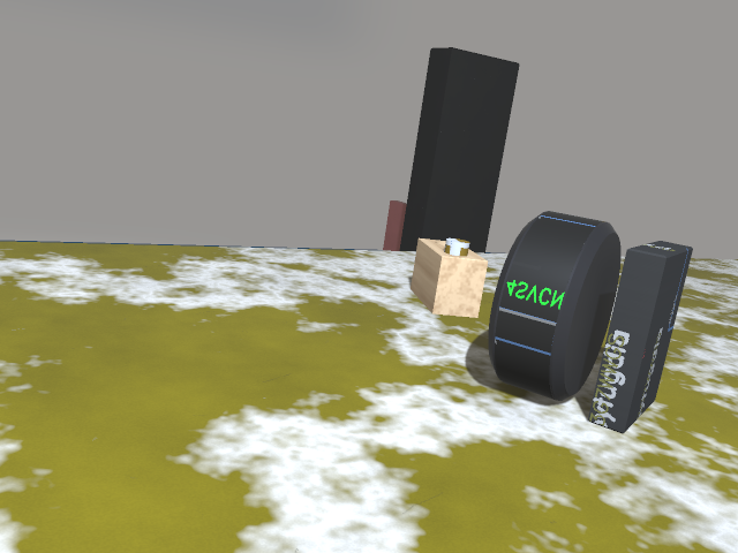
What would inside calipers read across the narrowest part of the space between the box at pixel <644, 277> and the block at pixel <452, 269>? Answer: 5 inches
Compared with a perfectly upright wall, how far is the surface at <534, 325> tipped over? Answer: 3 deg
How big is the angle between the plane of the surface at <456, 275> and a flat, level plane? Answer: 90 deg
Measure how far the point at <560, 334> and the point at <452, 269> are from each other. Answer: 6 inches
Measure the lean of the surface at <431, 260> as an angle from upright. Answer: 0 deg
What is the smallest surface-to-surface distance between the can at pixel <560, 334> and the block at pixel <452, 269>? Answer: 3 inches
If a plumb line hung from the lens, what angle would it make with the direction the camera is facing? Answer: 77 deg
